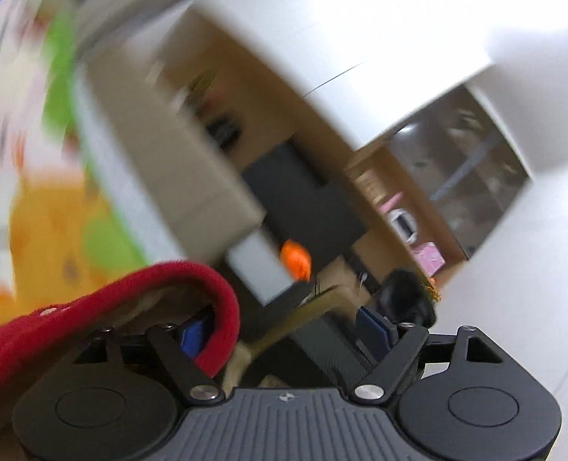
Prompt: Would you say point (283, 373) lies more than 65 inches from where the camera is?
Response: no

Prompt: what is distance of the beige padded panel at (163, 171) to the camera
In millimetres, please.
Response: 1052

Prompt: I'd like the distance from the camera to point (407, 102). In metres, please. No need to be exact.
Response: 1.23

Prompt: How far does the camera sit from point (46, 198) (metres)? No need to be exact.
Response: 0.29

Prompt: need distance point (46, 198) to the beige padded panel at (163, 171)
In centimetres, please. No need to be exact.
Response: 80

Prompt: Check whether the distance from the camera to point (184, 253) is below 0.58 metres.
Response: no

